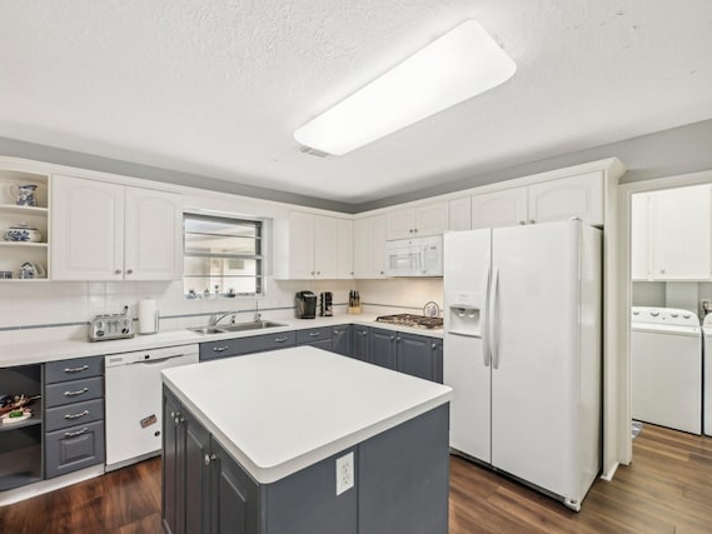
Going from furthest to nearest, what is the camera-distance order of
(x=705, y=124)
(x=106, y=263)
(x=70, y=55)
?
(x=106, y=263)
(x=705, y=124)
(x=70, y=55)

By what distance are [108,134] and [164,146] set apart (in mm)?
361

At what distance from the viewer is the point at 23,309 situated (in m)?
2.57

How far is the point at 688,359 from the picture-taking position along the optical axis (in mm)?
3117

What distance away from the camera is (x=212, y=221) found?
3.66 meters

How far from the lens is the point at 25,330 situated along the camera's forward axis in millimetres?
2566

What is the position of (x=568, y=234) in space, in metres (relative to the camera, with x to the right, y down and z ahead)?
(1.29, -0.20, 2.11)

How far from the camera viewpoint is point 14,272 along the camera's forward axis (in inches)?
99.6

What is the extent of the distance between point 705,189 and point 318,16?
12.7 feet

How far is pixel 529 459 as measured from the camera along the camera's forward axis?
227cm

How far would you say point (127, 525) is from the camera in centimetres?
196

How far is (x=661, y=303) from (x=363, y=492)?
13.8 feet

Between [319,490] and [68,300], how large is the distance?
2.79 meters

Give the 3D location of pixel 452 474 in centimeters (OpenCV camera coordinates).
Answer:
(70, 151, 252)

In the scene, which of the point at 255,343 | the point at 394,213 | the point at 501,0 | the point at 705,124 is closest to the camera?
the point at 501,0

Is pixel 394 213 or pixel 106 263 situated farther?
pixel 394 213

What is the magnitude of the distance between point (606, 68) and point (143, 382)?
135 inches

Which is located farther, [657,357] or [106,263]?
[657,357]

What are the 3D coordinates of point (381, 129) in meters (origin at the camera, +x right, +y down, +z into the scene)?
(0.14, -0.76, 1.91)

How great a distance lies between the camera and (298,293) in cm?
416

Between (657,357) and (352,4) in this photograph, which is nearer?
(352,4)

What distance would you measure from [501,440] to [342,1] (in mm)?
2692

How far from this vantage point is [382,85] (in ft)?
5.27
